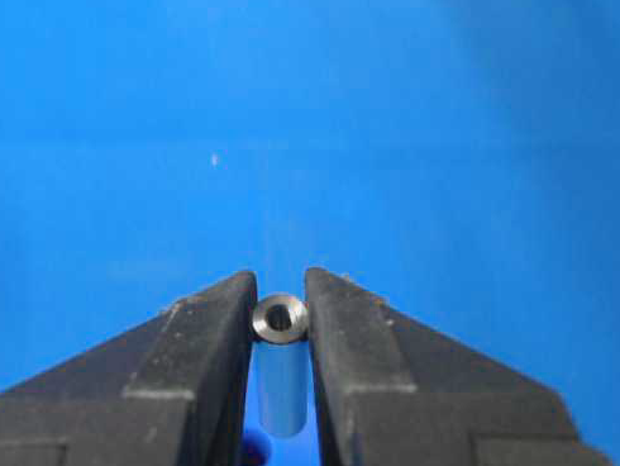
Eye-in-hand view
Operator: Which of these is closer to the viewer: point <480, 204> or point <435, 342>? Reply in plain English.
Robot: point <435, 342>
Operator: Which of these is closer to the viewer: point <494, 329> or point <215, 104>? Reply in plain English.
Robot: point <494, 329>
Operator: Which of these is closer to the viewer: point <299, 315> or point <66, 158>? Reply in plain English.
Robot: point <299, 315>
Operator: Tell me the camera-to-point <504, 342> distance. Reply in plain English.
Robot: About 0.319 metres from the camera.
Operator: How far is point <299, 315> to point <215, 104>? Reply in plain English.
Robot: I get 0.243 metres.
